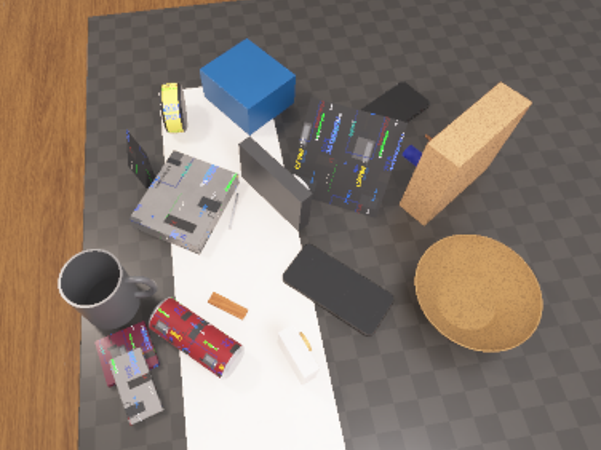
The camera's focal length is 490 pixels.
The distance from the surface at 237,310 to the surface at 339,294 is 15.5 cm.
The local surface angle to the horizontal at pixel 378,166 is 45°.
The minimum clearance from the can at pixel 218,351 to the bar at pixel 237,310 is 3.2 cm.
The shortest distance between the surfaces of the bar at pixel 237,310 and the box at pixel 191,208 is 6.7 cm.
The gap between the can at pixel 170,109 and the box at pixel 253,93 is 3.9 cm.
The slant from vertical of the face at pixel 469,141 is 90°.
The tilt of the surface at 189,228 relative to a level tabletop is 0°.
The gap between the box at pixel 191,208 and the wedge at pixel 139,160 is 0.9 cm.
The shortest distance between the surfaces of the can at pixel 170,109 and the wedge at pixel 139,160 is 6.2 cm.
